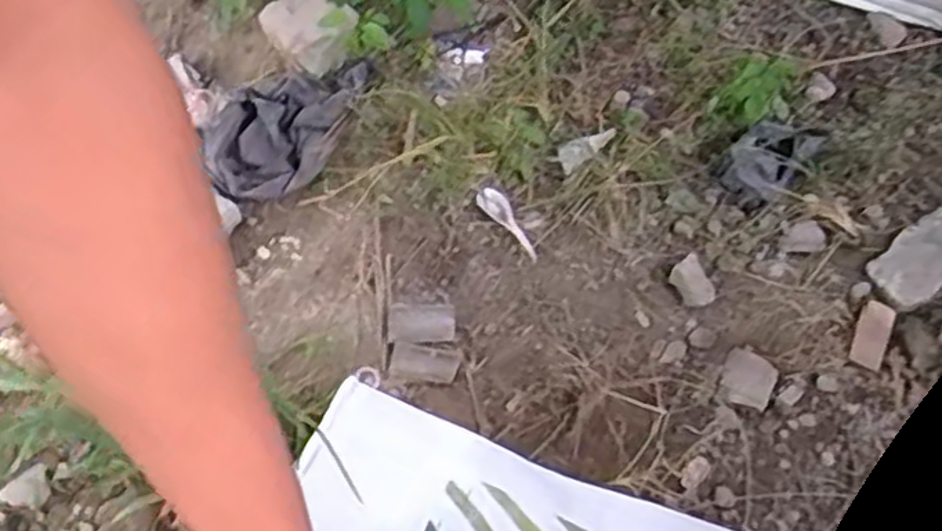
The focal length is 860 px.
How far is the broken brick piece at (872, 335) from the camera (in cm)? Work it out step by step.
Edges: (882, 302), (861, 366)
Real size ~ 7.6 cm
Size in the image = sqrt((882 - 861)**2 + (366 - 302)**2) = 67 px
Depth = focal length * real size / size in the image = 860 * 7.6 / 67 = 97.6 cm
